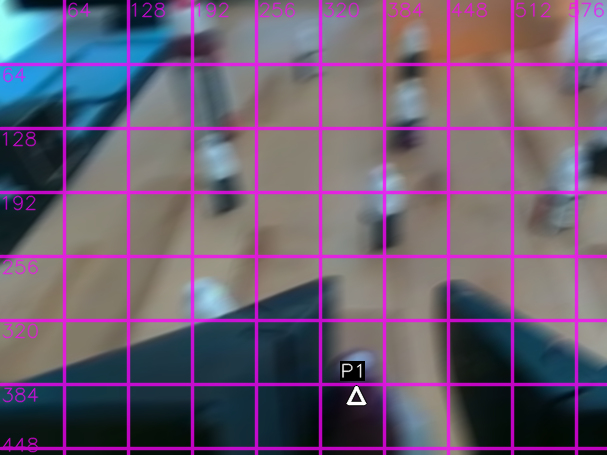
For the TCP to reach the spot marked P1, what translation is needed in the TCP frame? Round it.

left by 0 inches, down by 0 inches, back by 1 inch

